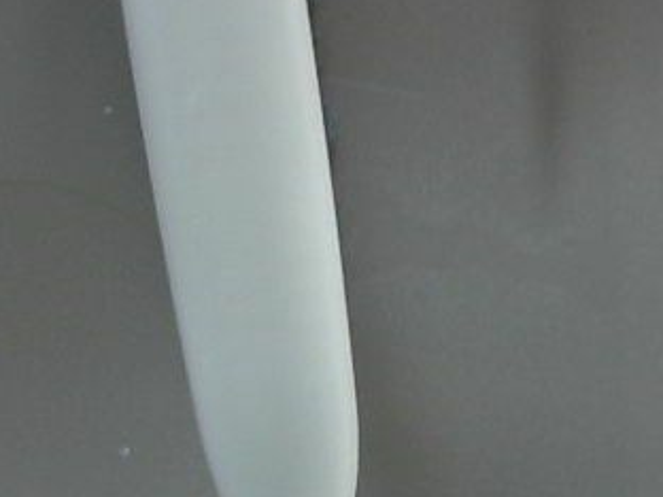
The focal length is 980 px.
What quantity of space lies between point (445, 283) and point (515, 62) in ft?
0.211

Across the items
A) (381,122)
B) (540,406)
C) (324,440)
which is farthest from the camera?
(540,406)

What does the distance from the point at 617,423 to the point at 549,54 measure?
11.1 centimetres

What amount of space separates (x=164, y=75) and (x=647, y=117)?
0.129 metres

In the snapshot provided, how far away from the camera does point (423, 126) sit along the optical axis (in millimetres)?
260

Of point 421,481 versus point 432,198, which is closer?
point 432,198

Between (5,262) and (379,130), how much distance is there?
11.1cm

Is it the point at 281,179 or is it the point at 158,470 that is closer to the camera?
the point at 281,179

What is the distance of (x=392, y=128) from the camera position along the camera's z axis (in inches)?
10.26

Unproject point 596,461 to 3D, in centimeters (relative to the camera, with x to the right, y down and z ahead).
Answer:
(7.8, 6.3, 29.2)

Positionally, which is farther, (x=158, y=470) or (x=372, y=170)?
(x=158, y=470)

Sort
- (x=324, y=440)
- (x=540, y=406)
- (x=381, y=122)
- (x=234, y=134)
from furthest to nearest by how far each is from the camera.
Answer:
1. (x=540, y=406)
2. (x=381, y=122)
3. (x=324, y=440)
4. (x=234, y=134)

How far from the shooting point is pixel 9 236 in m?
0.275

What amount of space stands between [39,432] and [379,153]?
0.130 meters

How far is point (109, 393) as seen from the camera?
0.951ft

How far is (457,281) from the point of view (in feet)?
0.900

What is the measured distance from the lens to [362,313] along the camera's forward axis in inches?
10.96

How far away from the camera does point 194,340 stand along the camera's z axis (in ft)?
0.764

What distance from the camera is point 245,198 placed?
216mm

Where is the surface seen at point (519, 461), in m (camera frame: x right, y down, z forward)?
(0.056, 0.063, 0.292)

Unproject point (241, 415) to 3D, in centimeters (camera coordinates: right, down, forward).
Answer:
(-2.1, 3.9, 23.5)

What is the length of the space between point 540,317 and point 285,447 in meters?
0.085

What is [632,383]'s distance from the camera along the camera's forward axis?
0.927 ft
